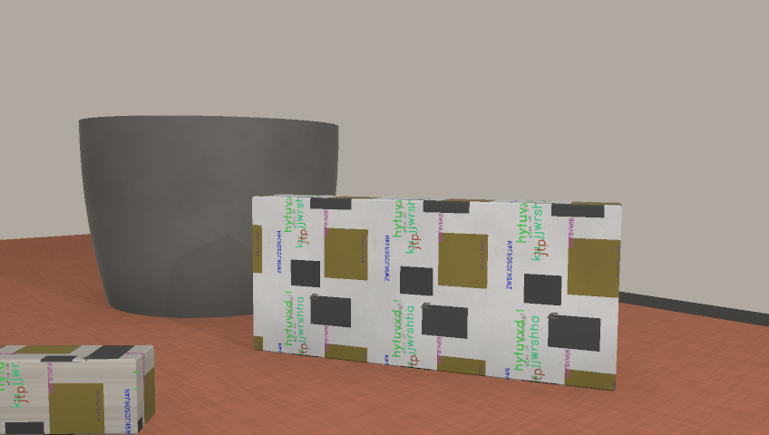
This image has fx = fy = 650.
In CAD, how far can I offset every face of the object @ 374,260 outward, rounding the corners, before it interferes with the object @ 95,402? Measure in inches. roughly 3.9 inches
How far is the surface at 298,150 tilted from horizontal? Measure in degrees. roughly 88°
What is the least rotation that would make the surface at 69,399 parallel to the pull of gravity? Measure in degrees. roughly 0°
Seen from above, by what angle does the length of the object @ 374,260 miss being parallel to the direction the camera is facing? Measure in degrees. roughly 70°
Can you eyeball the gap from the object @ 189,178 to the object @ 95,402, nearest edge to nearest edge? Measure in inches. roughly 6.6 inches
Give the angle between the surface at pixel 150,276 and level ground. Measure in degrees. roughly 79°
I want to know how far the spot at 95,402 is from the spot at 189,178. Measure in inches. roughly 8.0 inches
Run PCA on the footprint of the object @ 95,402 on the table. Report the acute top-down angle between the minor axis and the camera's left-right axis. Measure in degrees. roughly 88°
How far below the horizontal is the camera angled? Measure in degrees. roughly 5°
